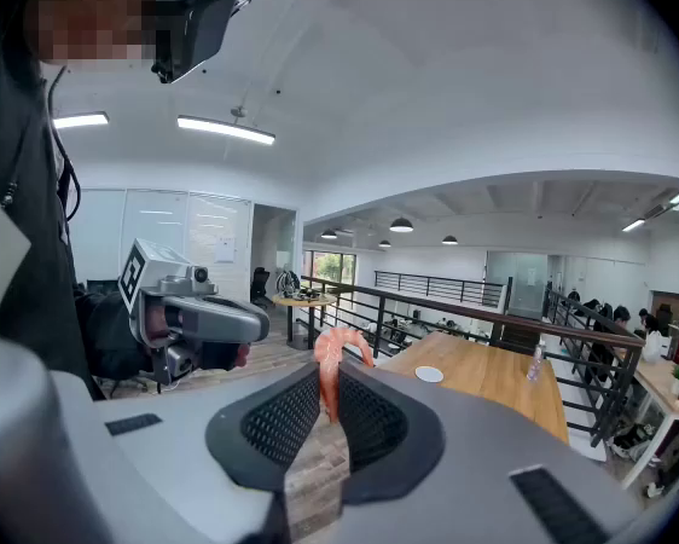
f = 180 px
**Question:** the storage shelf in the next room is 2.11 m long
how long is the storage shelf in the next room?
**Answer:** the storage shelf is 2.11 m long.

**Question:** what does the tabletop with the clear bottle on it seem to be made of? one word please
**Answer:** wood

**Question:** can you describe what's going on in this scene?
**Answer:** a gripper is holding a curled pink-orange object that looks like a shrimp, with a second handheld gripper off to the left. it's on an upper level of an office-like space with white walls, dark railings and hanging lamps. a wooden table sits ahead, and some people are over on the right.

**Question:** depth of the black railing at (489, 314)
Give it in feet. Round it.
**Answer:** 3

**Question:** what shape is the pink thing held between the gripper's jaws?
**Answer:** curved, like a hook

